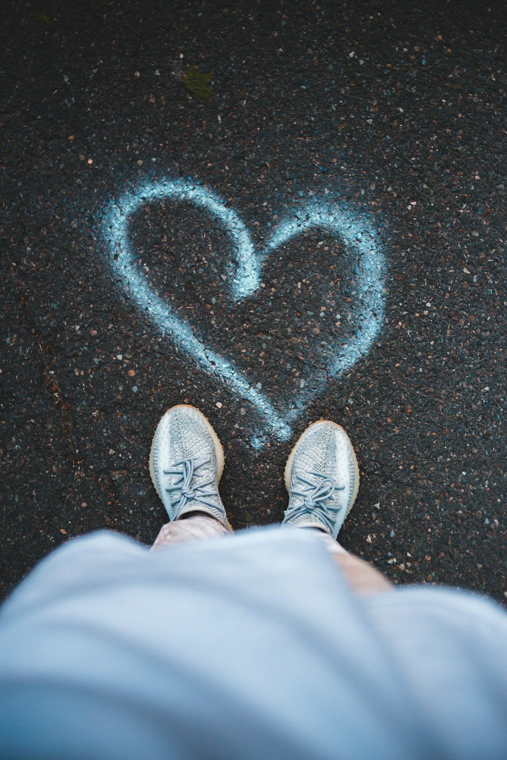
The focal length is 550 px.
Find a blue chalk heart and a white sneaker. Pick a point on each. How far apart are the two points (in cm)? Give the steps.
Blue chalk heart: pixel (250, 284), depth ≈ 86.0 cm
White sneaker: pixel (188, 464), depth ≈ 84.3 cm
Offset in the image plane ≈ 29.1 cm
Depth offset = 86.0 − 84.3 = 1.7 cm
Total distance = √(offset in the image plane² + depth offset²) = √(29.1² + 1.7²) = 29.1 cm
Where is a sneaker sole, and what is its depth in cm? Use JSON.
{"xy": [297, 446], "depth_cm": 85.5}
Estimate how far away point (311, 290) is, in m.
0.859
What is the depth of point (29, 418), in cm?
85.9
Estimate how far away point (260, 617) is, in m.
0.436
